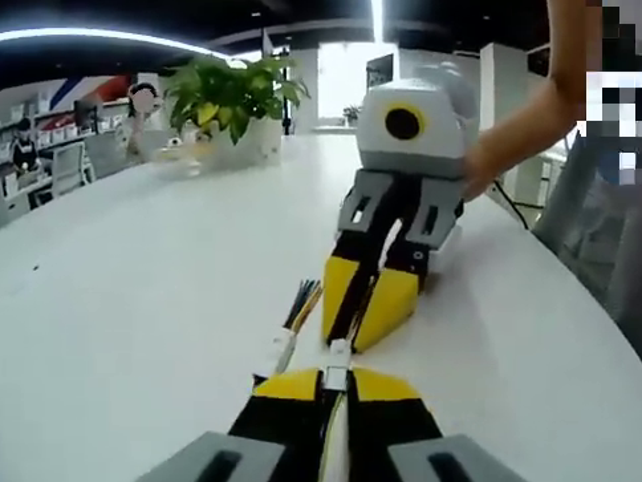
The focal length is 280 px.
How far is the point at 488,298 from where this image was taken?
0.580 ft

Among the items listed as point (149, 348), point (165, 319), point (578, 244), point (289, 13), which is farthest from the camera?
point (289, 13)

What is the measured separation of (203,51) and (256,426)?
595.6 cm

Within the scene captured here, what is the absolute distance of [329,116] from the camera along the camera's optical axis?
4830mm

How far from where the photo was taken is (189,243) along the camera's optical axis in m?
0.28

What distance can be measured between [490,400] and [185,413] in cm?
14.9

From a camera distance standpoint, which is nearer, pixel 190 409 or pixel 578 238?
pixel 190 409

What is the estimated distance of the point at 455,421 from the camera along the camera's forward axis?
97 millimetres

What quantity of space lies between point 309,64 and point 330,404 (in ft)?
18.34

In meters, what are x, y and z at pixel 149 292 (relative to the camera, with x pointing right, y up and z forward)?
(-0.141, -0.042, 0.195)

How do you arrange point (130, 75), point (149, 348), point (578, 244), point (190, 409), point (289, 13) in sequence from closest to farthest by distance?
point (190, 409)
point (149, 348)
point (578, 244)
point (289, 13)
point (130, 75)

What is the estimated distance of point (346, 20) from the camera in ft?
11.54

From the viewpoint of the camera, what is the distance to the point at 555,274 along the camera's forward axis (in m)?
0.19

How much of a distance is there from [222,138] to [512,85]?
446.1cm

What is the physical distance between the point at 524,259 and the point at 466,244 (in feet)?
0.21

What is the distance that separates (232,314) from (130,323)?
80 millimetres

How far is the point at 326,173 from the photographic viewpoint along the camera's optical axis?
1.867 ft

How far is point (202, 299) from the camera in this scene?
0.19 m

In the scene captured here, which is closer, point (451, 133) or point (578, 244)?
point (451, 133)

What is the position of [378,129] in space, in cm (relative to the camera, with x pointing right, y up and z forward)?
(3.7, 7.3, 17.1)

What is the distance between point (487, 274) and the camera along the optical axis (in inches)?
8.10

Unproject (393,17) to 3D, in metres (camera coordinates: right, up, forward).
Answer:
(1.053, 3.499, 3.249)

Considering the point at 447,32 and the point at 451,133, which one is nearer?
the point at 451,133
